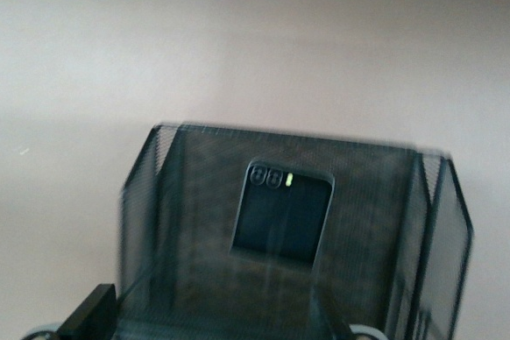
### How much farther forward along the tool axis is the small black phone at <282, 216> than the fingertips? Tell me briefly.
117 millimeters ahead.

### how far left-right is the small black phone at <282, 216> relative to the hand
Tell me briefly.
Just about 48 millimeters right.

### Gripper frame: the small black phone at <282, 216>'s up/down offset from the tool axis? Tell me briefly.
That's 9 millimeters up, gripper frame.

